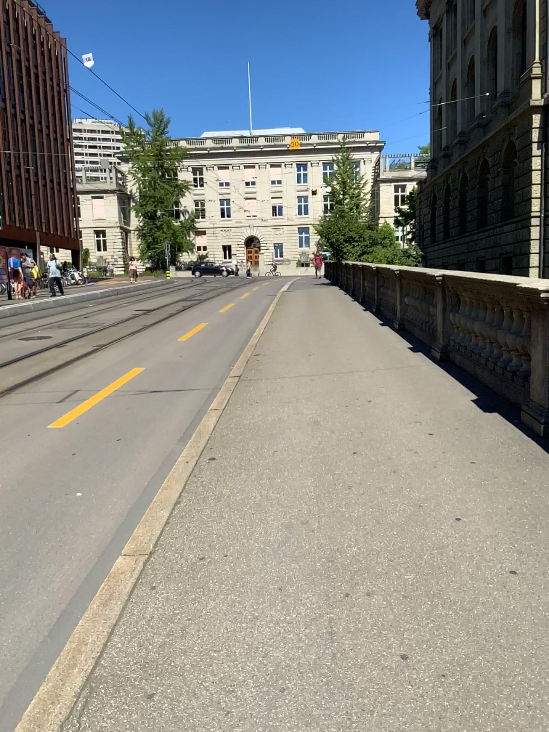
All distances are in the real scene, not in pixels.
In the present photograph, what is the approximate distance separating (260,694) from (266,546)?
3.29 ft

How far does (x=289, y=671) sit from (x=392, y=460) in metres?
2.05

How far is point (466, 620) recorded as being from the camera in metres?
2.27

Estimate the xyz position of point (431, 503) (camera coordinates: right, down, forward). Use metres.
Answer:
(0.84, 0.75, 3.30)

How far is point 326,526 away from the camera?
3.13 metres

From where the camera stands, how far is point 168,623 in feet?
7.79

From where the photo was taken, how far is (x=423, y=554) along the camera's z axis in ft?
9.10

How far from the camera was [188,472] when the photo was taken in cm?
407

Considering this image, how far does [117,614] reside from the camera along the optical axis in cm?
247

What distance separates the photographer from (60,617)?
2553 millimetres

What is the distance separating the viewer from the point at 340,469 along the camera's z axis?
3.87m

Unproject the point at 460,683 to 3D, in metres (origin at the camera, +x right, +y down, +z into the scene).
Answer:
(0.59, 1.02, 1.96)

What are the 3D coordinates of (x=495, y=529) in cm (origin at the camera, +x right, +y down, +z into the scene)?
(107, 80, 297)

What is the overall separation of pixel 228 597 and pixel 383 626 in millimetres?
646

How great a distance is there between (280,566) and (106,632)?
79 centimetres

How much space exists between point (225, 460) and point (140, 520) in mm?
958

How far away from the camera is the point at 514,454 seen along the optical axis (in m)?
3.95
